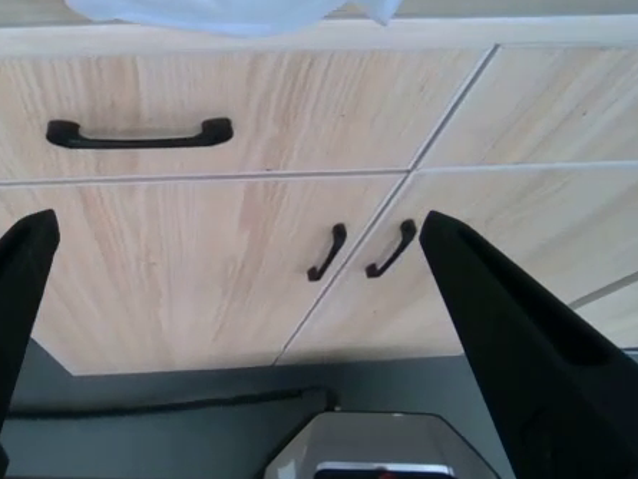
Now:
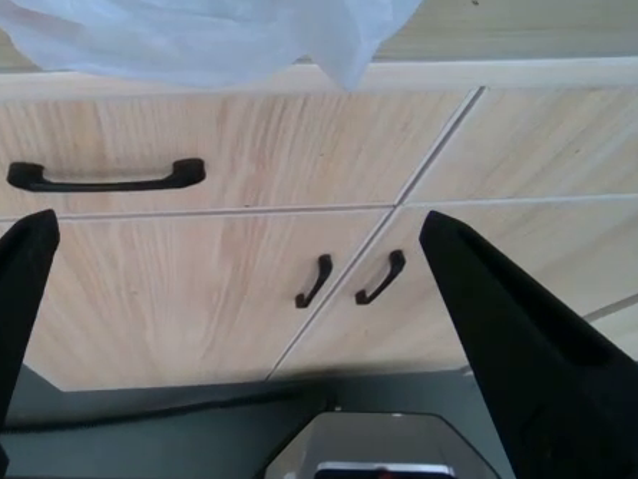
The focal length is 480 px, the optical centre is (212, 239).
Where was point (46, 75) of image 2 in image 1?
[93, 28]
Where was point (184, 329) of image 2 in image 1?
[197, 305]
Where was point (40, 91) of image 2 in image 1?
[86, 44]
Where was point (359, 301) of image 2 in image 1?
[369, 275]
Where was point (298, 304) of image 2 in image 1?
[310, 278]
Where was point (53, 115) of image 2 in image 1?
[94, 71]
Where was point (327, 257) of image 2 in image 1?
[342, 226]
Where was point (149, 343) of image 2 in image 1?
[163, 321]
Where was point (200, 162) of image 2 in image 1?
[227, 122]
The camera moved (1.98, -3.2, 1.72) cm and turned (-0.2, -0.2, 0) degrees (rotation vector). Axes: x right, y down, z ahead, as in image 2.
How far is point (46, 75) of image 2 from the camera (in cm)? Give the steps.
Same point in image 1: (93, 28)
Lens distortion: small
Without the rotation = (93, 28) rotated by (0.2, 0.2, 0) degrees = (95, 26)
Parallax in x = 95 − 46 = 49 px
Pixels from centre = 95 − 212 = -117 px
Depth = (focal length × move right − pixels from centre × move ahead) ÷ parallax = (480 × 1.98 − (-117) × 1.72) ÷ 49 = (950.4 − (-201.24)) ÷ 49 = 1151.64 ÷ 49 = 23.5 cm
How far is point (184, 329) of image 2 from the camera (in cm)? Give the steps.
Same point in image 1: (197, 305)
Lens distortion: small
Without the rotation = (197, 305) rotated by (0.2, 0.2, 0) degrees = (199, 303)
Parallax in y = 303 − 329 = -26 px
Pixels from centre = 303 − 239 = 64 px
Depth = (focal length × move down − pixels from centre × move ahead) ÷ parallax = (480 × (-3.2) − 64 × 1.72) ÷ (-26) = (-1536 − 110.08) ÷ (-26) = -1646.08 ÷ (-26) = 63.3 cm
